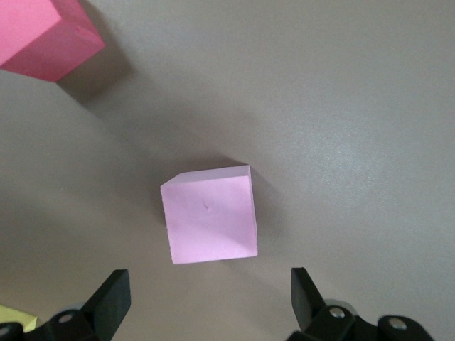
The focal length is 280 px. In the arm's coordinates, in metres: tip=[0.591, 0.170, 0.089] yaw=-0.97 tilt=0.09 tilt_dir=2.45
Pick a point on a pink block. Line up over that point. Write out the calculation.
Pink block: pixel (209, 205)
Spot straight below the gripper: (217, 248)
Offset right in the image ≈ -0.005 m
Offset up in the image ≈ 0.031 m
Image right, in the arm's axes = (cos(yaw), sin(yaw)) = (cos(-0.97), sin(-0.97)) = (0.565, -0.825)
Image up, in the arm's axes = (-sin(yaw), cos(yaw)) = (0.825, 0.565)
Move = offset right * image right + offset up * image up = -0.005 * (0.565, -0.825) + 0.031 * (0.825, 0.565) = (0.023, 0.022) m
Goal = tip + move = (0.591, 0.170) + (0.023, 0.022) = (0.614, 0.192) m
Distance to move = sqrt(0.023^2 + 0.022^2) = 0.032 m
Already lined up (within 0.02 m)? 0.032 >= 0.02, so no
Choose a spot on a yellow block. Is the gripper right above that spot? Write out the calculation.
Yellow block: pixel (19, 316)
Spot straight below the gripper: (217, 248)
Offset right in the image ≈ -0.210 m
Offset up in the image ≈ -0.102 m
Image right, in the arm's axes = (cos(yaw), sin(yaw)) = (cos(-0.97), sin(-0.97)) = (0.565, -0.825)
Image up, in the arm's axes = (-sin(yaw), cos(yaw)) = (0.825, 0.565)
Move = offset right * image right + offset up * image up = -0.210 * (0.565, -0.825) + (-0.102) * (0.825, 0.565) = (-0.203, 0.116) m
Goal = tip + move = (0.591, 0.170) + (-0.203, 0.116) = (0.388, 0.286) m
Distance to move = sqrt((-0.203)^2 + 0.116^2) = 0.234 m
Lined up (within 0.02 m)? 0.234 >= 0.02, so no
